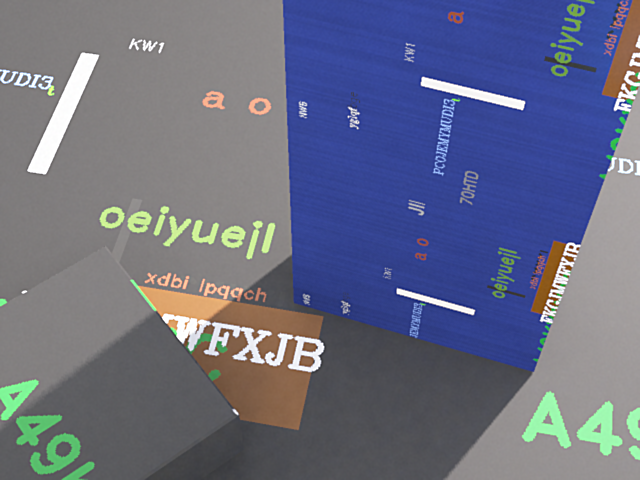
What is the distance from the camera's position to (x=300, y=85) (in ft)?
0.911

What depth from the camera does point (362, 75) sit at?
267mm

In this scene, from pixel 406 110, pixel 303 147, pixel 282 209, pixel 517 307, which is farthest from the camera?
pixel 282 209

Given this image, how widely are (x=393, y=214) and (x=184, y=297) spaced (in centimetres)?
10.1

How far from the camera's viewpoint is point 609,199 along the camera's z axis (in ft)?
1.316

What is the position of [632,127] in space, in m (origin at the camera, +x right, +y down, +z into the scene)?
(0.131, -0.047, 0.423)

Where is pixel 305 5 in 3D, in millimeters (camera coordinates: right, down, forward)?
(-4, -59, 254)

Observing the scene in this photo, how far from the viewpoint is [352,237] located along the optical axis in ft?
1.072

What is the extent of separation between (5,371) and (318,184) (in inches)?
4.64

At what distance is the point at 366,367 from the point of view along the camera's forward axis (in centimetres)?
35.8

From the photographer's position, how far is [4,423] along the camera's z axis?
0.315 m

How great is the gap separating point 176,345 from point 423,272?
0.084 metres

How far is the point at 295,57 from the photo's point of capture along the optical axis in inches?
10.61

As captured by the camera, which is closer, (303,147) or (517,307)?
(303,147)

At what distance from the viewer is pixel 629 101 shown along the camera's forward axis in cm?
24.4

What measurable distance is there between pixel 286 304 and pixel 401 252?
0.065 m

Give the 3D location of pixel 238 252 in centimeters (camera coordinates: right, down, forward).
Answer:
(-3.1, 0.5, 38.6)

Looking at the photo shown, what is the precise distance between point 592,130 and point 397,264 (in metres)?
0.094

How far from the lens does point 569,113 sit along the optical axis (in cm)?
25.3

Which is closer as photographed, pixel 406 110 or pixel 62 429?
pixel 406 110

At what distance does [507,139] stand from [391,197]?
48 mm

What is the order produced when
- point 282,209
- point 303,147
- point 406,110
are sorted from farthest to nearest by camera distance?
point 282,209 > point 303,147 > point 406,110

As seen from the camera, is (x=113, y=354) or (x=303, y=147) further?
(x=113, y=354)
